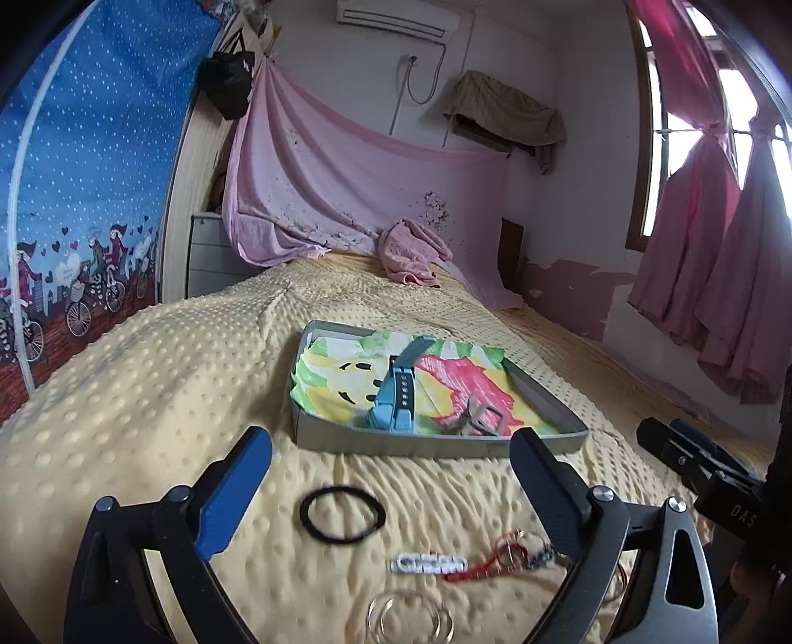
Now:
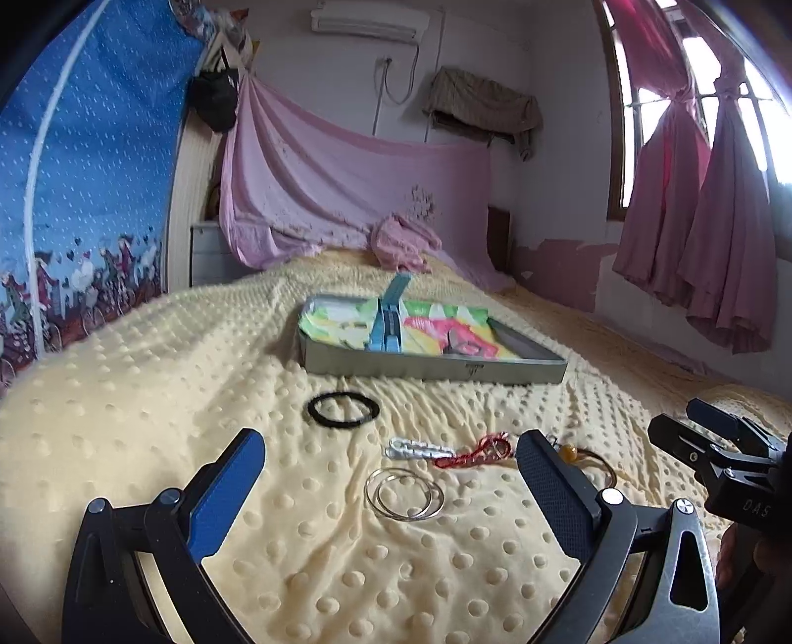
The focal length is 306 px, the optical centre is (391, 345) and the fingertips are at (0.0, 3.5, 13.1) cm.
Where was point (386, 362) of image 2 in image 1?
[394, 442]
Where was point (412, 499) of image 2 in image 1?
[417, 626]
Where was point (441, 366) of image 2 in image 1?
[456, 446]
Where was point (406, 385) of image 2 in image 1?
[417, 471]
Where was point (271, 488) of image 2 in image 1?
[262, 627]
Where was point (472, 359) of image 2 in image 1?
[492, 437]
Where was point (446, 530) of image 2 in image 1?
out of view
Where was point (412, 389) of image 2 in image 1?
[423, 478]
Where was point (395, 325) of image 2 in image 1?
[408, 392]
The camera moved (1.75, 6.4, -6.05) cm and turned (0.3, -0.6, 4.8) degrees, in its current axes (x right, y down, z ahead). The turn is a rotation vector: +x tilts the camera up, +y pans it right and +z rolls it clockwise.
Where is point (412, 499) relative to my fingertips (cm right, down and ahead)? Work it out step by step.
Same point in image 1: (417, 626)
Lens distortion: too large to triangulate
Depth ≈ 17.6 cm
Right of the camera ≈ 1.3 cm
Down from the camera ≈ 9.8 cm
From the fingertips = (right, down, depth) - fingertips = (1.3, 9.8, 17.6) - (0.0, 3.5, 13.1) = (1.3, 6.3, 4.5) cm
Would the fingertips close on that exact spot? no
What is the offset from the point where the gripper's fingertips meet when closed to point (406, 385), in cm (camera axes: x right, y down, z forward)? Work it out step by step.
Same point in image 1: (417, 471)
Lens distortion: too large to triangulate
Depth ≈ 29.8 cm
Right of the camera = (x - centre x) * depth / focal length = (406 - 391) * 29.8 / 306 = 1.5 cm
Down from the camera = (y - centre y) * depth / focal length = (385 - 345) * 29.8 / 306 = 3.9 cm
From the fingertips = (right, down, depth) - fingertips = (1.5, 3.9, 29.8) - (0.0, 3.5, 13.1) = (1.5, 0.4, 16.7) cm
Would the fingertips close on that exact spot? no
